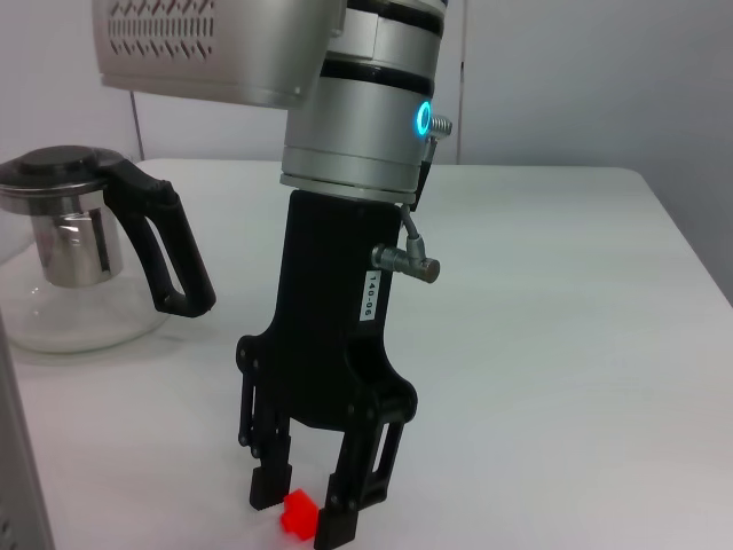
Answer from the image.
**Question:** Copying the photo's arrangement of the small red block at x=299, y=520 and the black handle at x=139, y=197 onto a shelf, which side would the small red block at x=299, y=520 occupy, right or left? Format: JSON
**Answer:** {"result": "right"}

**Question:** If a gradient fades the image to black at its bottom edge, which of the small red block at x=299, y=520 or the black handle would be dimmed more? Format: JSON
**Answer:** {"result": "the small red block"}

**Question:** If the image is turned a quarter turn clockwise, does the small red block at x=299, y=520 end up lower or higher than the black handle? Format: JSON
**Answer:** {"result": "lower"}

